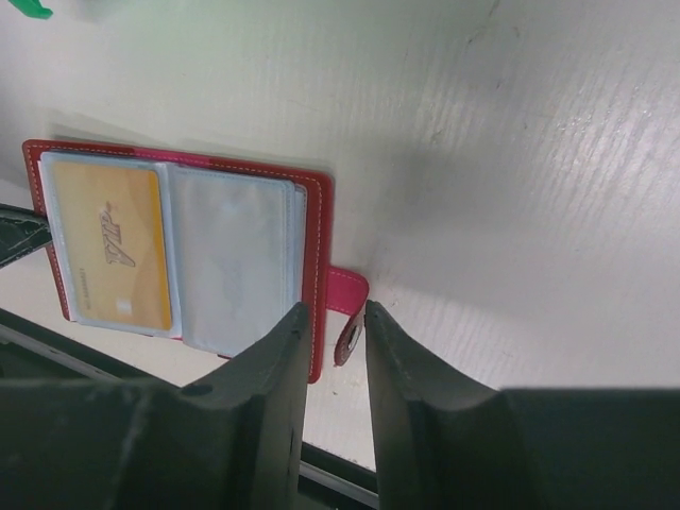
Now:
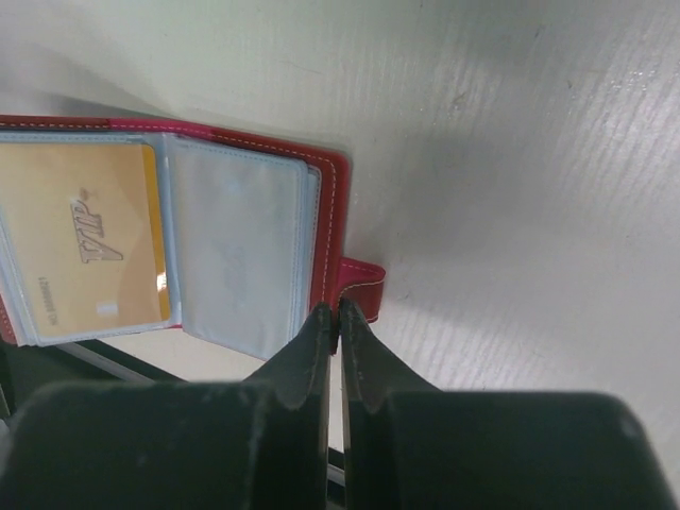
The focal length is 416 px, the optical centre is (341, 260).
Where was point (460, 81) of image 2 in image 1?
[437, 120]
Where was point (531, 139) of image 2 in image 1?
[496, 169]
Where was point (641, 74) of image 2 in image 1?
[579, 120]
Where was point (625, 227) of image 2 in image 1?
[574, 243]
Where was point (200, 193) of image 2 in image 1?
[208, 212]
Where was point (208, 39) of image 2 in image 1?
[222, 80]
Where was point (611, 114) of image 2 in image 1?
[559, 150]
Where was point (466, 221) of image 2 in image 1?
[444, 237]
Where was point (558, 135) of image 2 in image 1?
[518, 166]
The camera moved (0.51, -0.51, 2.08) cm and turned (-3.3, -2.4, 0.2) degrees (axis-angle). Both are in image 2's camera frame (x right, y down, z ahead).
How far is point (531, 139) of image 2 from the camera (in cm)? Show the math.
Match in image 1: (496, 169)
Lens distortion: small
Without the rotation = (496, 169) rotated by (3.3, 2.4, -0.2) degrees = (518, 141)
Parallax in x = 518 - 531 = -13 px
Pixels from centre = 518 - 341 = 177 px
Depth = (focal length * move right - pixels from centre * move ahead) / parallax = (416 * 0.51 - 177 * 2.08) / (-13) = (212.16 - 368.16) / (-13) = -156 / (-13) = 12.0 cm
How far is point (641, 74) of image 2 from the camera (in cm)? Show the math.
Match in image 1: (579, 120)
Lens distortion: small
Without the rotation = (579, 120) rotated by (3.3, 2.4, -0.2) degrees = (608, 88)
Parallax in x = 608 - 641 = -33 px
Pixels from centre = 608 - 341 = 267 px
Depth = (focal length * move right - pixels from centre * move ahead) / parallax = (416 * 0.51 - 267 * 2.08) / (-33) = (212.16 - 555.36) / (-33) = -343.2 / (-33) = 10.4 cm
